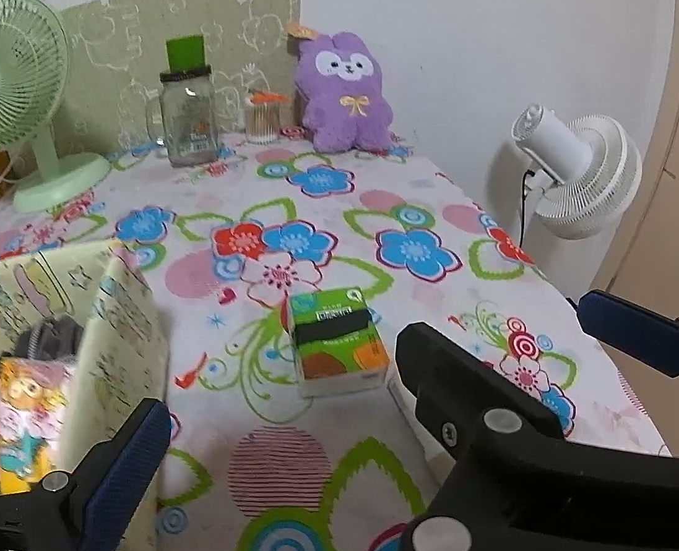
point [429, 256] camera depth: 35 cm.
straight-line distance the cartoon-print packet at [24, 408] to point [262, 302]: 19 cm.
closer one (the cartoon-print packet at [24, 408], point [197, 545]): The cartoon-print packet at [24, 408].
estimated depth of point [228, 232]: 37 cm.
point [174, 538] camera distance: 15 cm.
